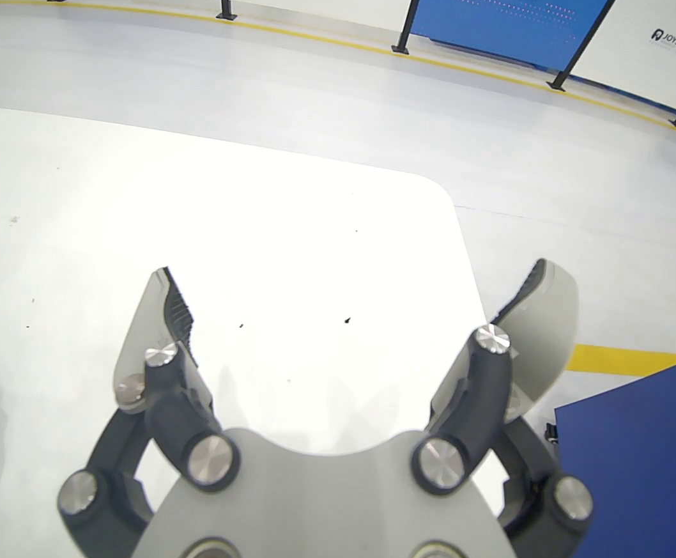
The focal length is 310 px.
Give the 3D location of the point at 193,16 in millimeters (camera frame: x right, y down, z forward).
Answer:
(-1145, -2052, 2166)

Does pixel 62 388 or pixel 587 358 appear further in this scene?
pixel 587 358

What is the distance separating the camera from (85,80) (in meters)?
1.497

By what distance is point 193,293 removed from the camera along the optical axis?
10.79 inches

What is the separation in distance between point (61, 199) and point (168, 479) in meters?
0.299

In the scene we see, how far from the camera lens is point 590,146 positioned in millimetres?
1976

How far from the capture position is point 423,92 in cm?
199.6

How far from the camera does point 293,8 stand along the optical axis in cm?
211.9

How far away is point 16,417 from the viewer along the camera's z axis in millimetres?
200

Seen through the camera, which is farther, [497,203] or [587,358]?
[497,203]

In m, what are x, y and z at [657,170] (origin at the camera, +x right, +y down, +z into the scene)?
(2.311, -0.770, 1.969)

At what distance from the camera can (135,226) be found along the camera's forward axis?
303 mm

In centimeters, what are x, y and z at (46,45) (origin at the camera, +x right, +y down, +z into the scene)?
(-184.6, -146.6, 167.2)

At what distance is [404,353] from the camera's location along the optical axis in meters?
0.272

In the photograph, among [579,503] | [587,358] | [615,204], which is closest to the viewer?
[579,503]

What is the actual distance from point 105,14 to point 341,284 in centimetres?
317.2

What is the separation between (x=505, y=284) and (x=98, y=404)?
51.17 inches

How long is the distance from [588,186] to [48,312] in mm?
2316

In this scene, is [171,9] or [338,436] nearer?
[338,436]

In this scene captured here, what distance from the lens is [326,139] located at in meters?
1.532

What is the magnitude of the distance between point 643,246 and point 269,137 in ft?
6.575

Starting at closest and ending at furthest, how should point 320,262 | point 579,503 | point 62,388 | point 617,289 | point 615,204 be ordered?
point 579,503
point 62,388
point 320,262
point 617,289
point 615,204

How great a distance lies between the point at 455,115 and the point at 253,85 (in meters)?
1.288
